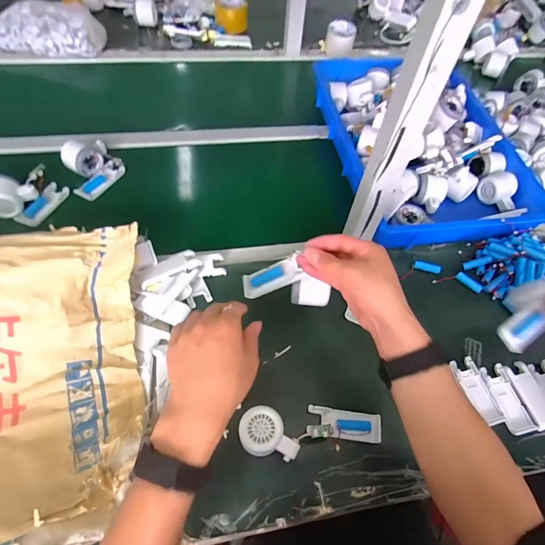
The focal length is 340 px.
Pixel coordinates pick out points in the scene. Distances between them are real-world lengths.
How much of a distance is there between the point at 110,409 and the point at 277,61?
1.04m

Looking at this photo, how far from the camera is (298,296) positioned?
48.5 centimetres

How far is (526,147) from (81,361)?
1.02 metres

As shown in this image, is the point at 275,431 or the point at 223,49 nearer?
the point at 275,431

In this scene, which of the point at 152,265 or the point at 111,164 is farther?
the point at 111,164

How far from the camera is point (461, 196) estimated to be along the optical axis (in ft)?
2.44

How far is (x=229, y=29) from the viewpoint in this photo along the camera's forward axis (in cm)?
114.5

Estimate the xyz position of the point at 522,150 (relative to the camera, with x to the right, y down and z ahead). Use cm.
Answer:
(57.5, -27.4, 80.9)

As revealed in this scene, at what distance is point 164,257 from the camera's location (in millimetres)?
601

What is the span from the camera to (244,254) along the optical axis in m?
0.64

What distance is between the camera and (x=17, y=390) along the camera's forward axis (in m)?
0.45

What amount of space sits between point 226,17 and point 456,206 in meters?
0.89

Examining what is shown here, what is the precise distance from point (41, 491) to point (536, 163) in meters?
1.08

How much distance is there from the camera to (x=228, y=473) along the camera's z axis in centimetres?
43.9

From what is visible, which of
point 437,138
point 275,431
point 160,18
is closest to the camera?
point 275,431

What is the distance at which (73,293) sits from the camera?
48.1cm

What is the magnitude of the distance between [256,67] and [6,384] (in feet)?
3.26

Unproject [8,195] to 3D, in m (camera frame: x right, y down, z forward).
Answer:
(-0.485, -0.136, 0.662)

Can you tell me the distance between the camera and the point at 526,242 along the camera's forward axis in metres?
0.64

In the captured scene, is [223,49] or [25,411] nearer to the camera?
[25,411]

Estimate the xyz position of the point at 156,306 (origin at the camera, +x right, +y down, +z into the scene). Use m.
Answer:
(-0.182, 0.058, 0.542)

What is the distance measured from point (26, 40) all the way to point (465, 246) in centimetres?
119.7

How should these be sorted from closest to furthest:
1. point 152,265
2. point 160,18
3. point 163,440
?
point 163,440
point 152,265
point 160,18
